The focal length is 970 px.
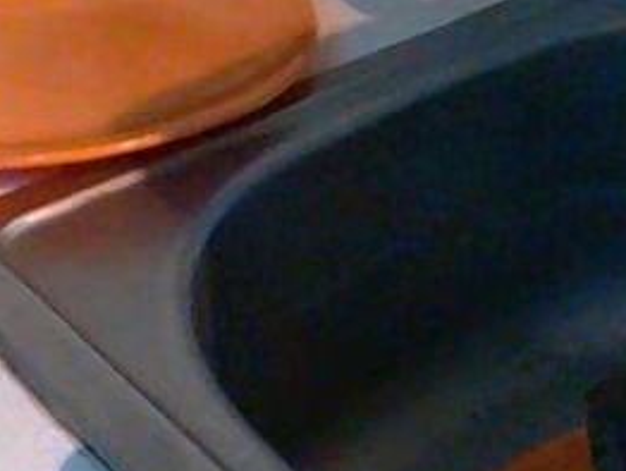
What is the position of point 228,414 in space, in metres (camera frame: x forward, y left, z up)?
(0.245, 0.022, -0.046)

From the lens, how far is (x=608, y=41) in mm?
449

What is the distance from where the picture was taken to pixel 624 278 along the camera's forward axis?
501 mm

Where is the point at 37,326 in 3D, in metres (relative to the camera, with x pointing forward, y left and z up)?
(0.270, 0.080, -0.026)

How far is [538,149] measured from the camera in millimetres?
452

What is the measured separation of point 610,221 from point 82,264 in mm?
290

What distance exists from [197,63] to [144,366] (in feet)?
0.572

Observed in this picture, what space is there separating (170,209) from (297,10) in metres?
0.140

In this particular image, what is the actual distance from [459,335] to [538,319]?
50mm

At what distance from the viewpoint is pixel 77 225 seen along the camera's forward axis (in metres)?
0.313

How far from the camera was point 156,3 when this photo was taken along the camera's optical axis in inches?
17.88

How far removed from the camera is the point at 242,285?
1.122 ft

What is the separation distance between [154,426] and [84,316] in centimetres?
5.3

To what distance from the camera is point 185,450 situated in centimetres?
23.0

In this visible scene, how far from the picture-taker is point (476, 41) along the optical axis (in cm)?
43.5

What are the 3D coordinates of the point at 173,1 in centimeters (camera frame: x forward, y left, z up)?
(45.3, 6.7, 11.0)

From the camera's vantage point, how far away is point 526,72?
433 mm

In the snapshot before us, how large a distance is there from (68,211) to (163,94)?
0.252ft
